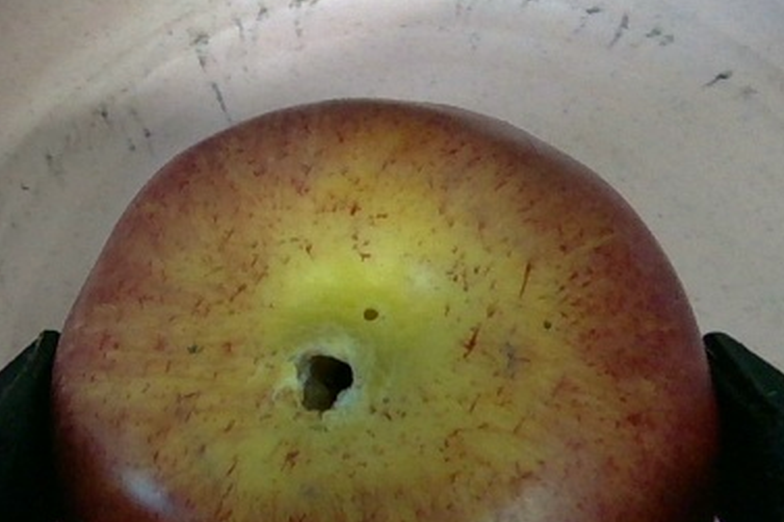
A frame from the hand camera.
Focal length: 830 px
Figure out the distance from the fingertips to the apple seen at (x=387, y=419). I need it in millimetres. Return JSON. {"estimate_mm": 30}
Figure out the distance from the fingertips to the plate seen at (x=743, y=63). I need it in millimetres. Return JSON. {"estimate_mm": 108}
